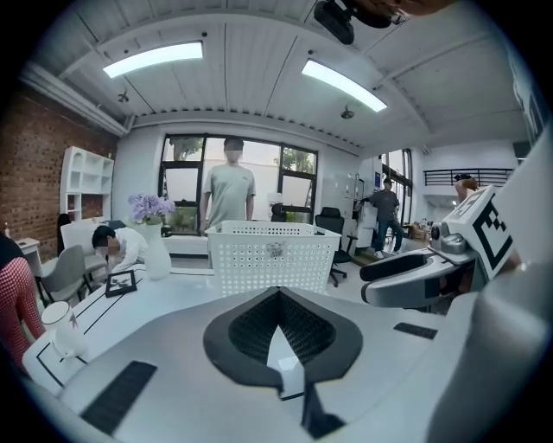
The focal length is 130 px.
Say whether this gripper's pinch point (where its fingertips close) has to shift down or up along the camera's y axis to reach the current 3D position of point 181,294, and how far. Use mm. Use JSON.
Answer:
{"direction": "down", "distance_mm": 168}

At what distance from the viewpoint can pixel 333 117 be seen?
1.986 m

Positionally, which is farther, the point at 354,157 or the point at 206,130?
the point at 354,157

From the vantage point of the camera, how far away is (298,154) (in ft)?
9.560

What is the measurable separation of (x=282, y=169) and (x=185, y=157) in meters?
2.173

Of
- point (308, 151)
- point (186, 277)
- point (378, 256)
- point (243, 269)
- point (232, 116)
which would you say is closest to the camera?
point (243, 269)

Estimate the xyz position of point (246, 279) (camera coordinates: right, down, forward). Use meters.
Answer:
(-0.072, 0.138, 0.303)

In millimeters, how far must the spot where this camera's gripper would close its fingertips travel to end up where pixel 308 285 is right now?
276

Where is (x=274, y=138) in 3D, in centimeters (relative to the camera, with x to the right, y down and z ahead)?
(-3.4, -187.2, 257.8)

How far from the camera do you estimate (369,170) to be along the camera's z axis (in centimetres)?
326.7

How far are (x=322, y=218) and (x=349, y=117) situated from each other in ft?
5.438

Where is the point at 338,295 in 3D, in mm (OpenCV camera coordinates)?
(855, 983, 1563)

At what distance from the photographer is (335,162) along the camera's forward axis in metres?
2.935

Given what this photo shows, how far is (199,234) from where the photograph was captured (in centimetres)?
256.2

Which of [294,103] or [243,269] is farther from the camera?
[294,103]

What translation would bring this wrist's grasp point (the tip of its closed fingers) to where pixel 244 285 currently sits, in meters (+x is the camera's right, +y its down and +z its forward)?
(-0.085, 0.102, 0.195)

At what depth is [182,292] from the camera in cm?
34.0

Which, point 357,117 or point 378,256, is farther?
point 378,256

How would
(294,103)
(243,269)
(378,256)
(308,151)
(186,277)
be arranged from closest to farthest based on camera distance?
(243,269) → (186,277) → (294,103) → (378,256) → (308,151)

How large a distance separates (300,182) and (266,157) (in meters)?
0.989

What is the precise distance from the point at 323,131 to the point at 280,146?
42.33 inches

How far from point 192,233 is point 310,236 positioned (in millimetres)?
2986

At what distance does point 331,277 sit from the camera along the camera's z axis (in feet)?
6.682

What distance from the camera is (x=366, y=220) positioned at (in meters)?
2.709

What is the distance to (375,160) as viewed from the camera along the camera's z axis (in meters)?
3.293

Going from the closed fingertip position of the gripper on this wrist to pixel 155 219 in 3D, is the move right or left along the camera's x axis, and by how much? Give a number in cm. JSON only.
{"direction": "left", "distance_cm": 41.7}

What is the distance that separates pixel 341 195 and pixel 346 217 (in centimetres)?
49.8
